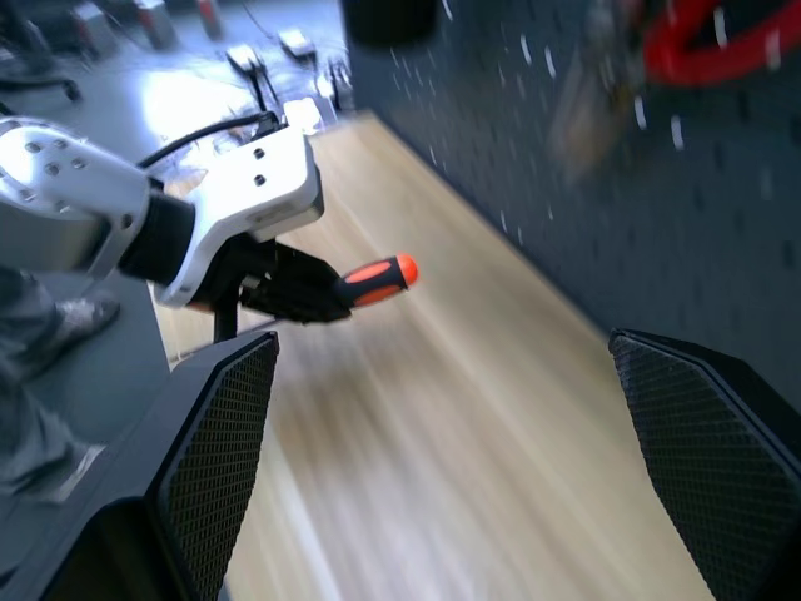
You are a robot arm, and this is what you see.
**How long do you think the red-and-black handle seen at column 379, row 281 is?
(A) 2 inches (B) 9 inches (C) 4 inches (D) 20 inches**
A

**How much jaw opening does the red-and-black handle seen at column 379, row 281 require? No need to be exact.**
1 inch

